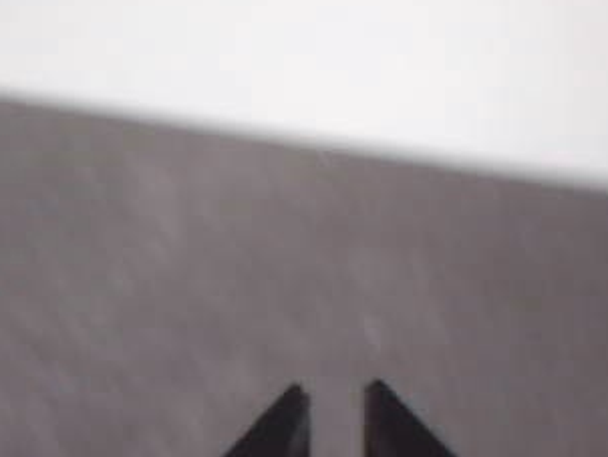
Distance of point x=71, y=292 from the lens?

Looks like 0.537 metres.

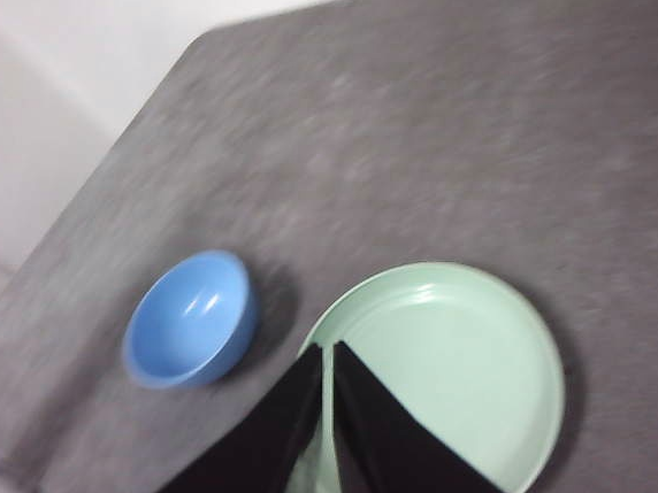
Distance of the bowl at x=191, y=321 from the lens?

Looks like 0.529 metres.

